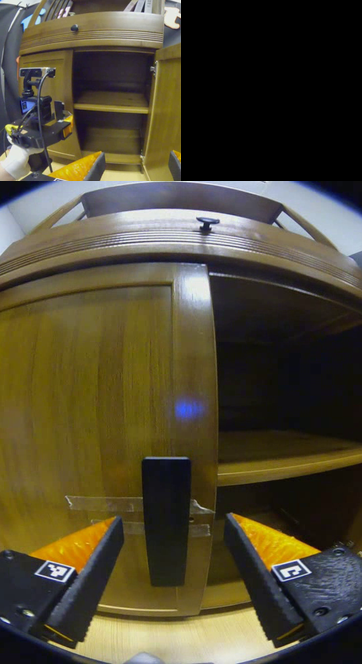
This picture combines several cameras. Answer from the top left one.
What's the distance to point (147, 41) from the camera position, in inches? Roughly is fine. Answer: Depth: 13 inches.
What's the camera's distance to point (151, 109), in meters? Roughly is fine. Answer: Around 0.35 meters.
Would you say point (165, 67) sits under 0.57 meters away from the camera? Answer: Yes.
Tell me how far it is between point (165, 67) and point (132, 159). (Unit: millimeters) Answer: It comes to 451 millimeters.
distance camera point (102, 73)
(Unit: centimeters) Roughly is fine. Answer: That's 72 centimeters.
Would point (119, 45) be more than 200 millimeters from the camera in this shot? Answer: Yes.
